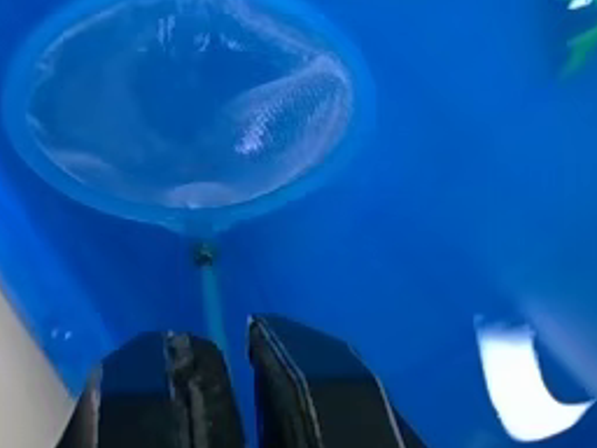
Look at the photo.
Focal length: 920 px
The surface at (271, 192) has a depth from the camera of 17 cm.
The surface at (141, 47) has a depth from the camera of 18 cm.
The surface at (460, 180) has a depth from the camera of 19 cm.
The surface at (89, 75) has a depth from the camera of 18 cm.
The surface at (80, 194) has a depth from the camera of 17 cm.
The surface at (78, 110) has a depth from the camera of 18 cm.
